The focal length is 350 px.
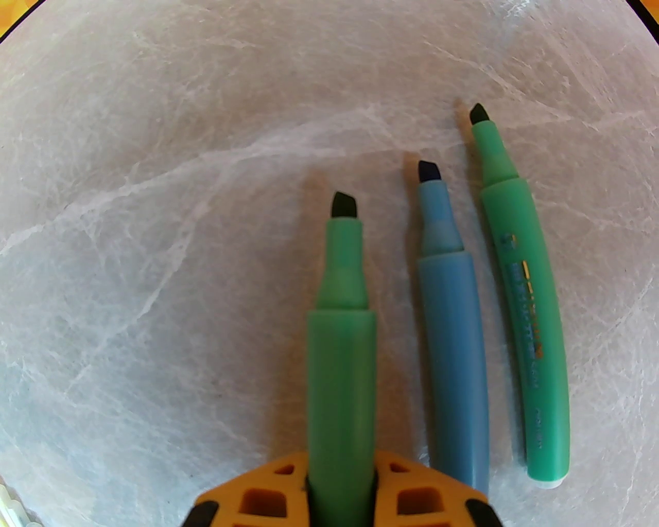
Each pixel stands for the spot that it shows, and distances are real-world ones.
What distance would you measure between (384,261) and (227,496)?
71mm

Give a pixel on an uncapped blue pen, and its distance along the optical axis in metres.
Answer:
(453,361), 0.079 metres

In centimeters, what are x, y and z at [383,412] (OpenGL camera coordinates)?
(1.5, -3.6, -9.2)

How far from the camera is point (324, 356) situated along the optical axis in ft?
0.212

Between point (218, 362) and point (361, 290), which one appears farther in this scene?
point (218, 362)

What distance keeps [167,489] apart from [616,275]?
177 mm

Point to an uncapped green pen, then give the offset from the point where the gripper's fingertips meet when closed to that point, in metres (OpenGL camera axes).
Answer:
(341,334), offset (0.000, 0.039, 0.026)

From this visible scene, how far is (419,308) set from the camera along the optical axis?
0.303ft

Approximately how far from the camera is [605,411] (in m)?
0.091

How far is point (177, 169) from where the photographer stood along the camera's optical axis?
3.71 inches

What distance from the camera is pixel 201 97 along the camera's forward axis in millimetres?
95

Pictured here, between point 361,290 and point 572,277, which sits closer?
point 361,290

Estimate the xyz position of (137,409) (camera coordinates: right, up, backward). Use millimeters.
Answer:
(-63, -41, -93)

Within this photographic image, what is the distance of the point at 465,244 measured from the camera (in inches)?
3.65

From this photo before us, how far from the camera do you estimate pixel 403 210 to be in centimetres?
9.3

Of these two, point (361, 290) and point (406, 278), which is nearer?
point (361, 290)

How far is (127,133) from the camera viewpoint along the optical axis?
9.5 cm

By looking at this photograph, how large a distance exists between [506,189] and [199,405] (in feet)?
0.348

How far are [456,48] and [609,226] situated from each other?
84 millimetres
